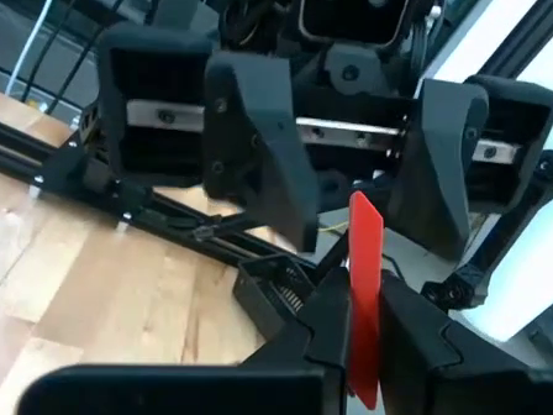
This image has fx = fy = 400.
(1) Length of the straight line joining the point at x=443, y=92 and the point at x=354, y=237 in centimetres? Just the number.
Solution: 9.3
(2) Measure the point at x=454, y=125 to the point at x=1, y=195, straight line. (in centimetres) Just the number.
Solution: 52.3
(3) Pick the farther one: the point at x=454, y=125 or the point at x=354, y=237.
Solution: point at x=454, y=125
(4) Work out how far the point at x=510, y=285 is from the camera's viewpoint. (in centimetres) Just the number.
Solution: 294.4
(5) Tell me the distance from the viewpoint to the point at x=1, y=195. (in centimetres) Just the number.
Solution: 49.9
